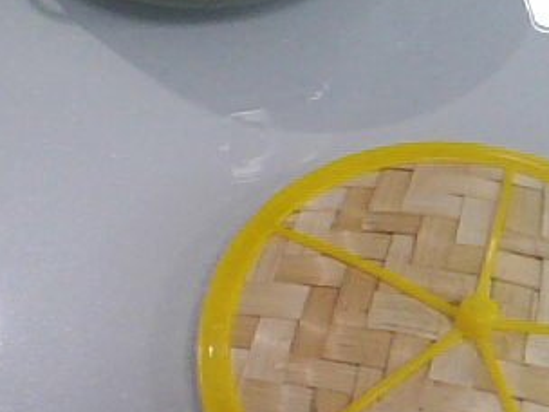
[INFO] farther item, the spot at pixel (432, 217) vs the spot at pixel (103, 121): the spot at pixel (103, 121)
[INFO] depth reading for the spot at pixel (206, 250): 43 cm
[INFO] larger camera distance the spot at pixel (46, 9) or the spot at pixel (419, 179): the spot at pixel (46, 9)
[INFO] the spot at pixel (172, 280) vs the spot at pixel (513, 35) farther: the spot at pixel (513, 35)
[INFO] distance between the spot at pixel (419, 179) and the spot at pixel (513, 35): 14 cm
